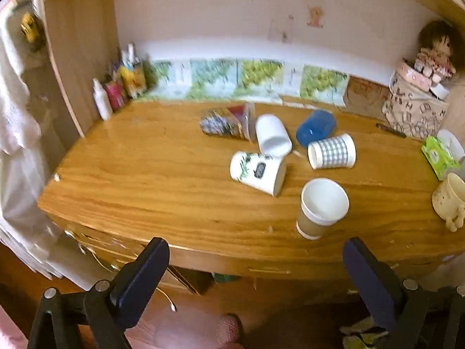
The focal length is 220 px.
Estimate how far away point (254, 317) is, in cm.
83.1
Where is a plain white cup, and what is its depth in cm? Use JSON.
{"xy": [272, 135], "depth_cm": 42.0}
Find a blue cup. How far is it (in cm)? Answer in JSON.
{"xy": [316, 127], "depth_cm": 45.2}
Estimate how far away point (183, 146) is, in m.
0.466
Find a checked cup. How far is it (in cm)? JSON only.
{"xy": [331, 151], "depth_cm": 40.3}
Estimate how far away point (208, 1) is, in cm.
45.4
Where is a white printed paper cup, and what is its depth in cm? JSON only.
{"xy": [257, 172], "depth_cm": 35.5}
